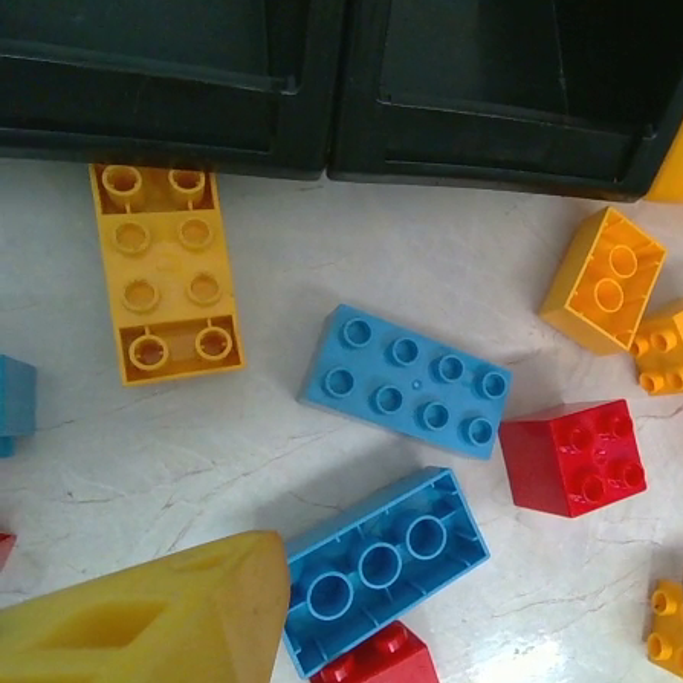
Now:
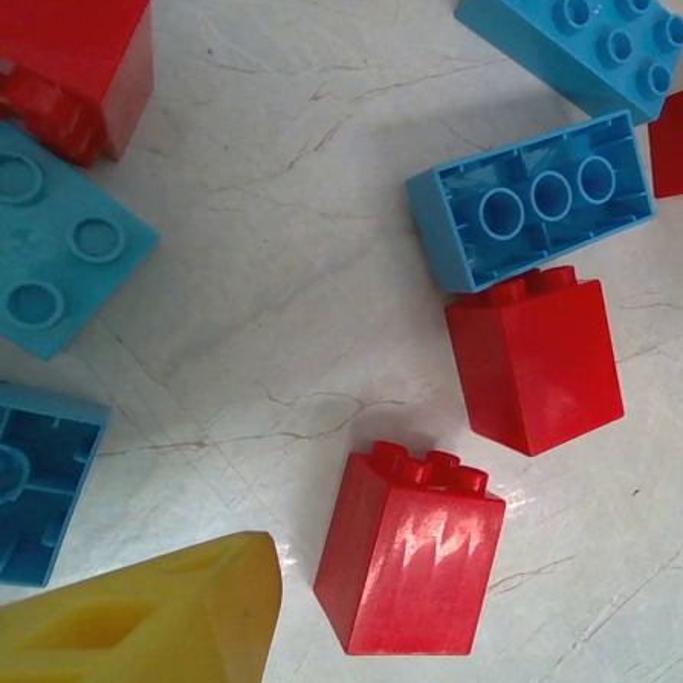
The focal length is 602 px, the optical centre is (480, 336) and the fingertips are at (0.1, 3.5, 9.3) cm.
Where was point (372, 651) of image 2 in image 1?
out of view
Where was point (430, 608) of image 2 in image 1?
out of view
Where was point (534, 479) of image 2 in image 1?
out of view
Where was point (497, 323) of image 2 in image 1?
out of view
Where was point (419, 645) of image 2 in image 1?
out of view
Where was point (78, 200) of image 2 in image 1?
out of view
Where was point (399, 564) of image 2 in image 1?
out of view
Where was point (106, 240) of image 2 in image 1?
out of view
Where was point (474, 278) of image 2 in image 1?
[302, 667]
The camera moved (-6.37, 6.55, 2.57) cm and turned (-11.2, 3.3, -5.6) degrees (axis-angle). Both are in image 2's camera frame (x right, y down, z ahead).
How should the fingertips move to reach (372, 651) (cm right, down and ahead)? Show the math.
Same point in image 1: out of view, so can't triangulate
Depth by eye ≈ 13.3 cm
Right of the camera = (x − centre x) × depth / focal length = (372 − 480) × 13.3 / 602 = -2.4 cm
Down from the camera = (y − centre y) × depth / focal length = (651 − 336) × 13.3 / 602 = 7.0 cm
Offset = (right, down, depth) − fingertips = (-2.4, 7.0, 13.3) − (0.1, 3.5, 9.3) = (-2.5, 3.5, 4.0) cm
Would closing now pinch that exact spot? no
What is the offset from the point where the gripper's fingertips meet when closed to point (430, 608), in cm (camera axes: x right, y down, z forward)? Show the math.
Same point in image 1: out of view, so can't triangulate
Depth by eye ≈ 13.9 cm
Right of the camera = (x − centre x) × depth / focal length = (430 − 480) × 13.9 / 602 = -1.2 cm
Down from the camera = (y − centre y) × depth / focal length = (608 − 336) × 13.9 / 602 = 6.3 cm
Offset = (right, down, depth) − fingertips = (-1.2, 6.3, 13.9) − (0.1, 3.5, 9.3) = (-1.3, 2.8, 4.6) cm
Would closing now pinch that exact spot? no
